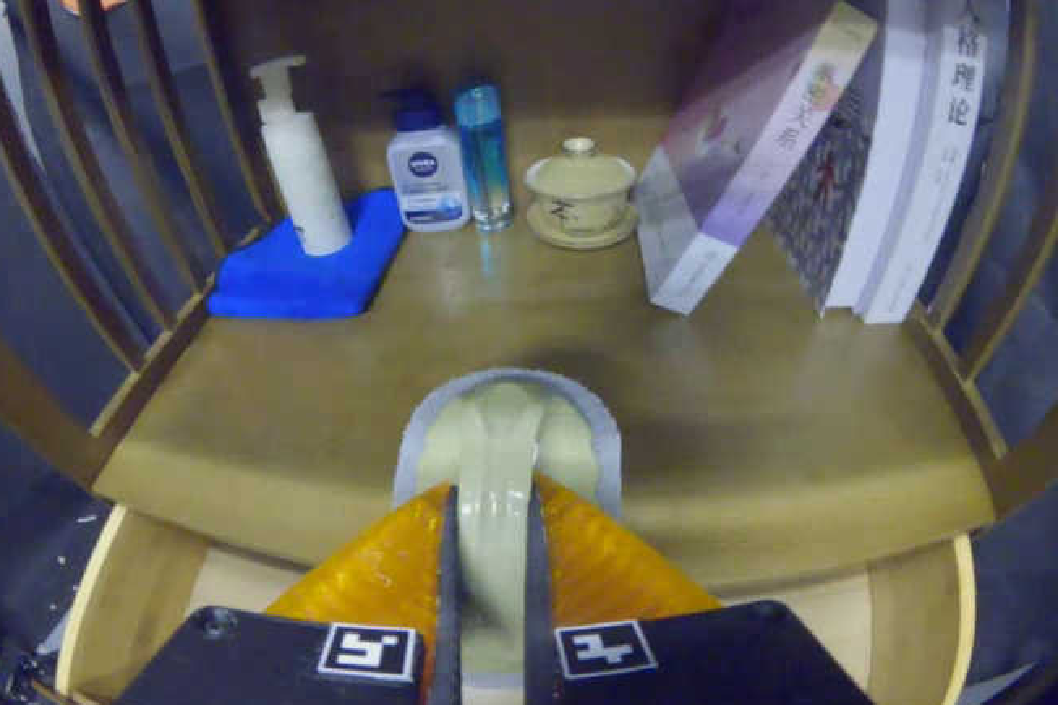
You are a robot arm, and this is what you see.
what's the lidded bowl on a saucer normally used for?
It's normally used for brewing and drinking tea.
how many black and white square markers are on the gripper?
There are two markers on the gripper.
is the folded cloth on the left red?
No, it's blue.
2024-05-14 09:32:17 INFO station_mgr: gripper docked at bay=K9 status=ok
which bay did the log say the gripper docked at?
Bay K9
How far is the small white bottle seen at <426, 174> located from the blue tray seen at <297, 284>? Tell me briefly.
About 14.1 centimetres apart.
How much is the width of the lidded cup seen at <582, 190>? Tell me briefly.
Something like 7.2 centimetres.
